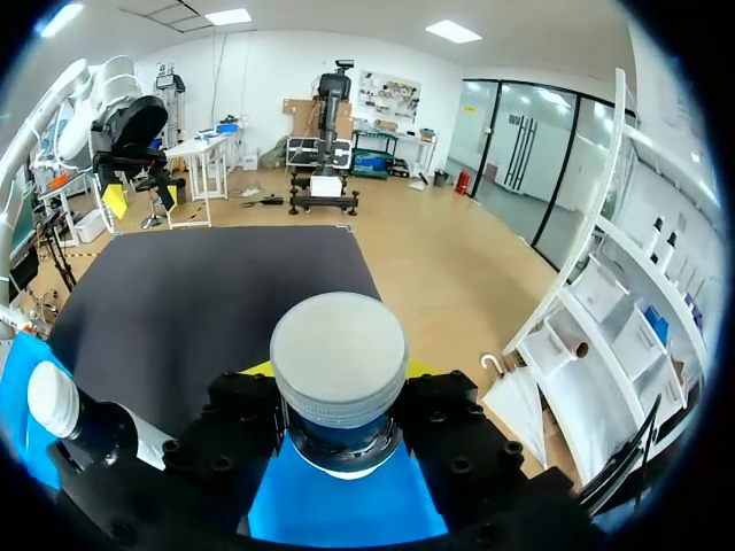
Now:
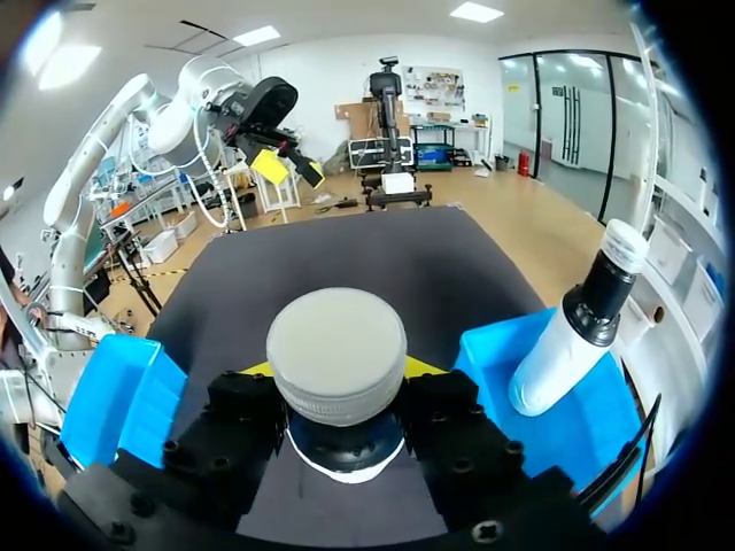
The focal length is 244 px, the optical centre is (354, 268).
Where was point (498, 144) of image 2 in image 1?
[441, 160]
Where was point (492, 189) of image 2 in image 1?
[424, 203]
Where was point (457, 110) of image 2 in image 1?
[406, 122]
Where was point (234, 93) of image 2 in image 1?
[117, 110]
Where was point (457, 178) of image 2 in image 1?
[391, 188]
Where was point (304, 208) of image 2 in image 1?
[231, 200]
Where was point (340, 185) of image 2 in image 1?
[271, 180]
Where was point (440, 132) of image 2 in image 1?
[383, 140]
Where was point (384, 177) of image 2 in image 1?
[312, 178]
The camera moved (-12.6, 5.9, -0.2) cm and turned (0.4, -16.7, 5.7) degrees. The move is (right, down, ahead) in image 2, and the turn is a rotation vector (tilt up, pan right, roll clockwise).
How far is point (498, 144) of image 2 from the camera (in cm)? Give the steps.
In image 1: (441, 160)
Lens distortion: too large to triangulate
Depth ≈ 366.6 cm
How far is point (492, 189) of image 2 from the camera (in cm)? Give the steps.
In image 1: (424, 203)
Lens distortion: too large to triangulate
Depth ≈ 264.0 cm
